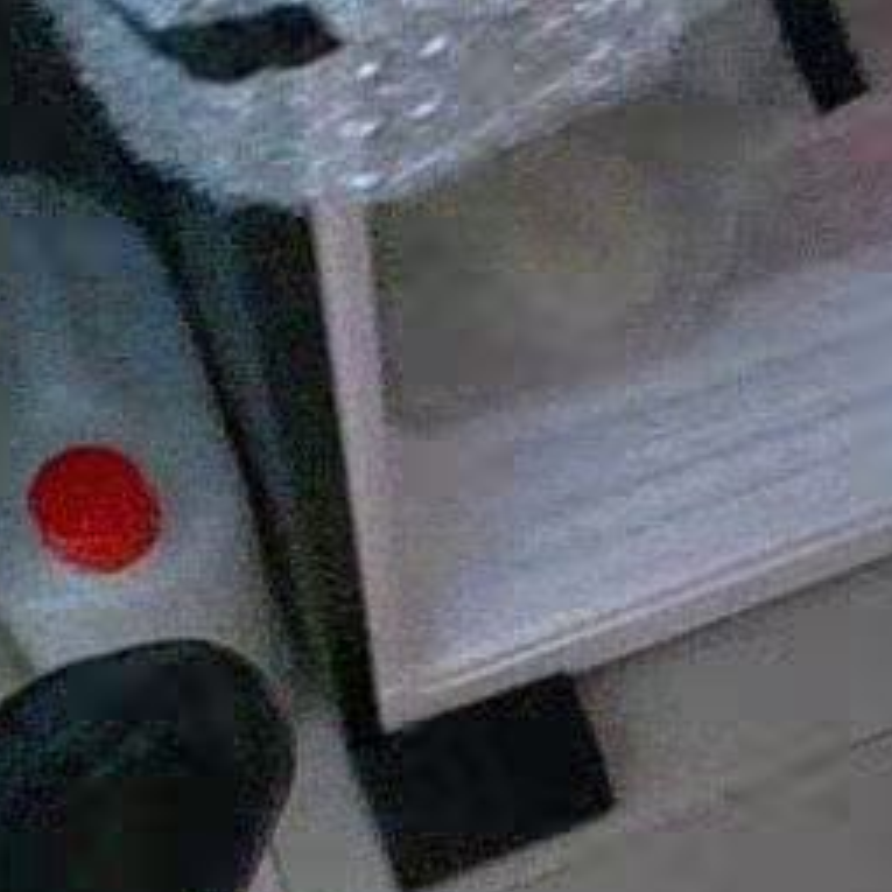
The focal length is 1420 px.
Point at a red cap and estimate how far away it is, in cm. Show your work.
Location: (92, 466)
Opposite edges: (64, 447), (125, 569)
Size in the image = sqrt((125 - 64)^2 + (569 - 447)^2) = 136 px
Actual size: about 4.8 cm
Distance from the camera = focal length * actual size / size in the image = 1420 * 4.8 / 136 = 50.1 cm
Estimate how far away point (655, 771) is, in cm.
66.4
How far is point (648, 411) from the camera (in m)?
0.644
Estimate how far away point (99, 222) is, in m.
0.497
